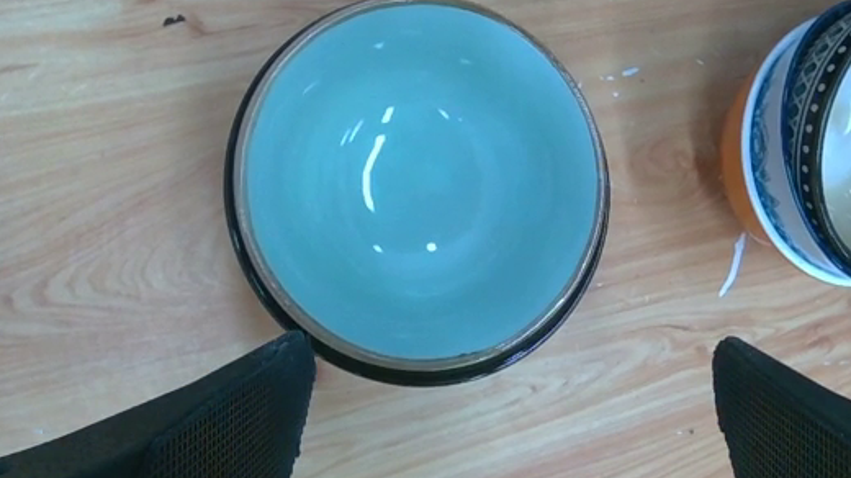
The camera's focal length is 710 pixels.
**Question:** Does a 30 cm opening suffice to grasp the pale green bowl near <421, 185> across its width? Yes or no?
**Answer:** yes

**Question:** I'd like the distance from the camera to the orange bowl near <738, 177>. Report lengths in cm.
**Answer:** 29.0

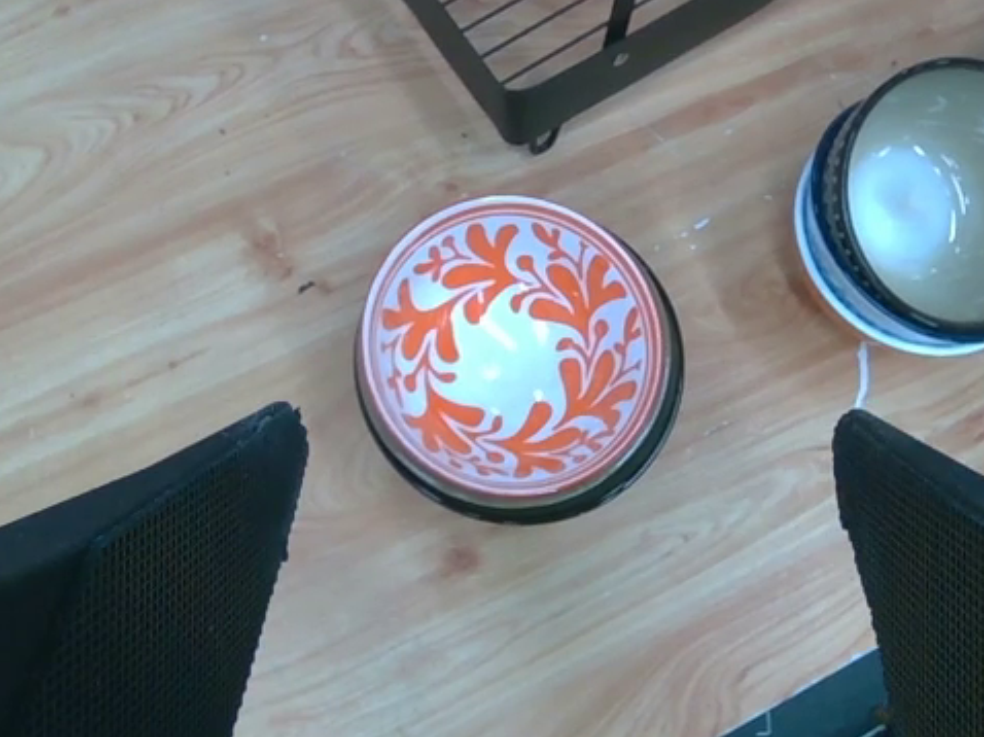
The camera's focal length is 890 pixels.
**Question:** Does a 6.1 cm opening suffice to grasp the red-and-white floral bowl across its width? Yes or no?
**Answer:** no

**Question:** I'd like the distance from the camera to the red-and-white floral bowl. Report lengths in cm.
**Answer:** 37.7

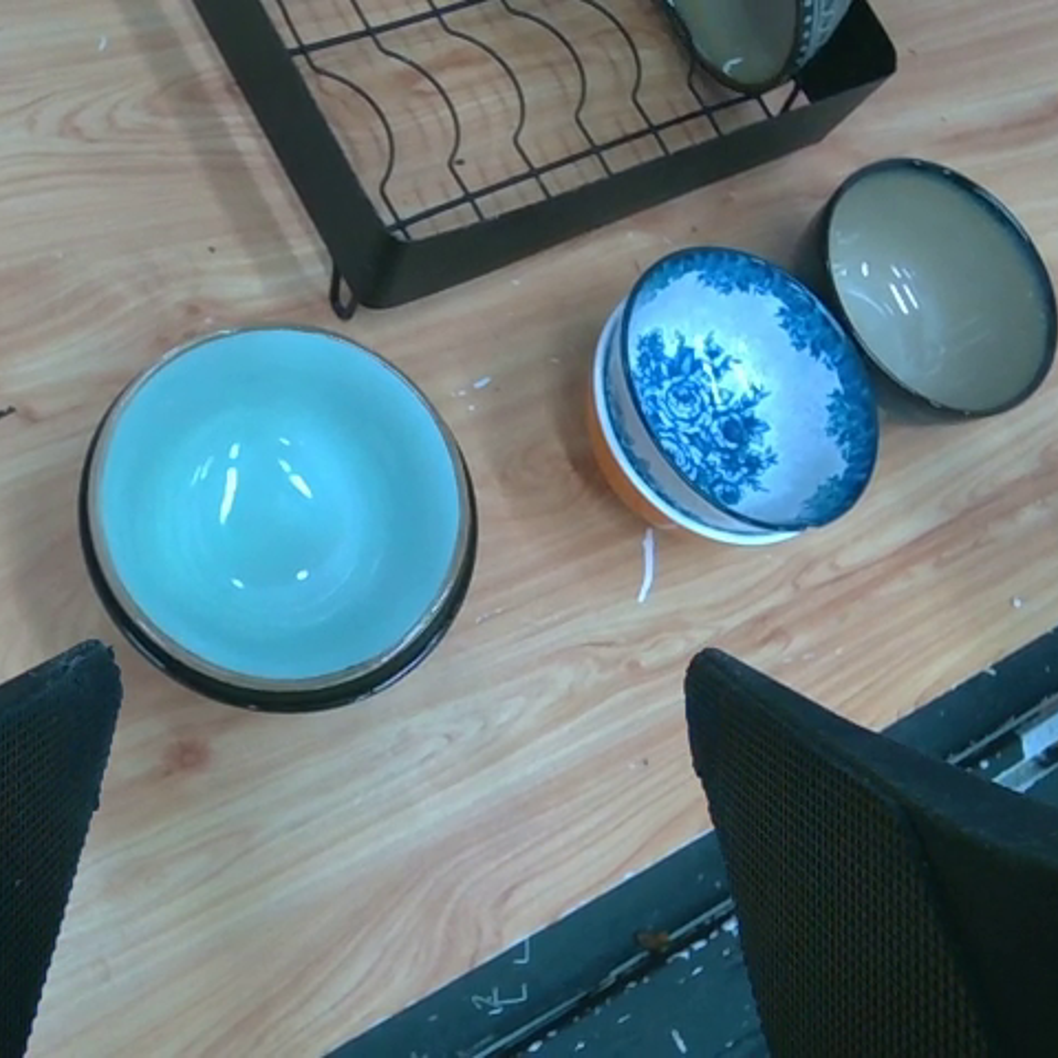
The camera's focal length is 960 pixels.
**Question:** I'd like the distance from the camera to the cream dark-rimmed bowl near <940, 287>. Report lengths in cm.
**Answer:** 44.9

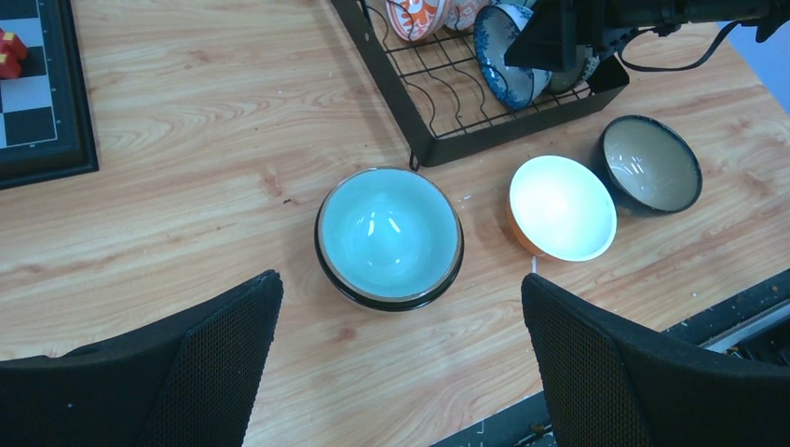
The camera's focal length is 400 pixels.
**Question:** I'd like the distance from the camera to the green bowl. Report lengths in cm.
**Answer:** 37.5

